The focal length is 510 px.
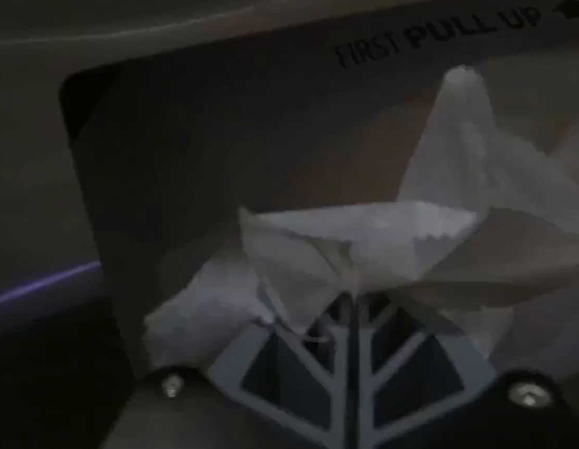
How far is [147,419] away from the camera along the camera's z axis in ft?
0.24

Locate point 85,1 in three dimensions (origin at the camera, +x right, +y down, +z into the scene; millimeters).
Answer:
(-33, -34, 76)

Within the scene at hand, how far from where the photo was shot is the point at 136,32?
0.255 ft

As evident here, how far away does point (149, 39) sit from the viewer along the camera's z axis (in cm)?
7.8

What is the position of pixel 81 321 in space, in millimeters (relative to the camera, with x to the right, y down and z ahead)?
(-32, 15, 82)

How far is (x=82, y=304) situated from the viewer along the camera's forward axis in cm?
8.1

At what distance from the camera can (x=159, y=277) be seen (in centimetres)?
11.8

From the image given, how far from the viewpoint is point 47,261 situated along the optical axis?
8.0cm

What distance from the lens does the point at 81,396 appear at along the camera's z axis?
8.3cm

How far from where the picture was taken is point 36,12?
0.08 m

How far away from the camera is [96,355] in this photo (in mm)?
82
